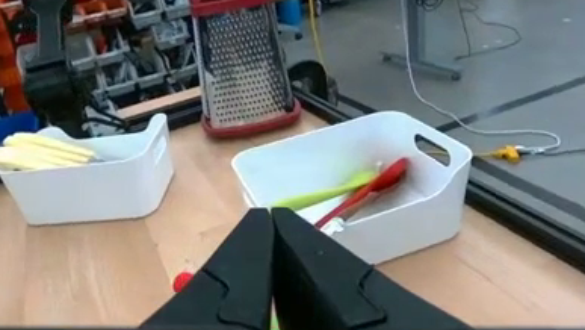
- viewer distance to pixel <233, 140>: 0.74m
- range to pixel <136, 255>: 0.51m
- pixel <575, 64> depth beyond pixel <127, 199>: 2.45m
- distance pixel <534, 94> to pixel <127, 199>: 2.62m
